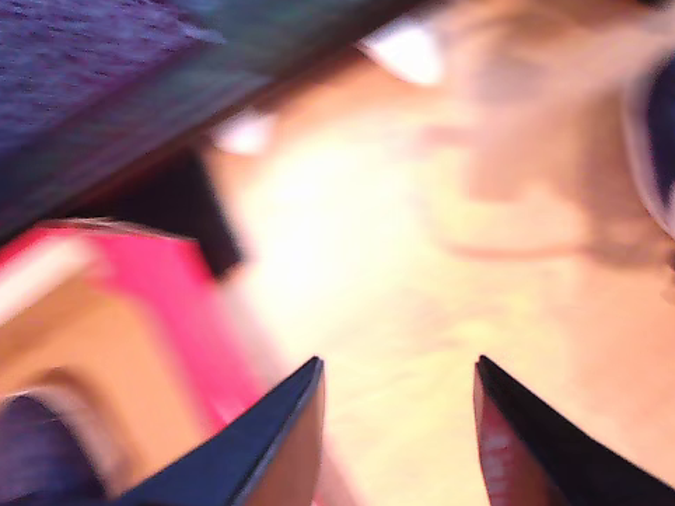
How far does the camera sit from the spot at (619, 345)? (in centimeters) 35.5 centimeters.
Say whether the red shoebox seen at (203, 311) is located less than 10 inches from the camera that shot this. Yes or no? No.
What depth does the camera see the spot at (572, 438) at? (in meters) 0.093 meters.
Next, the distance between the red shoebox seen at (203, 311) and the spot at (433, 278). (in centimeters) 14.9 centimeters.
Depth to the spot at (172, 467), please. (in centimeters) 9.0 centimeters.
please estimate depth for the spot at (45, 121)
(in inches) 11.2 inches.
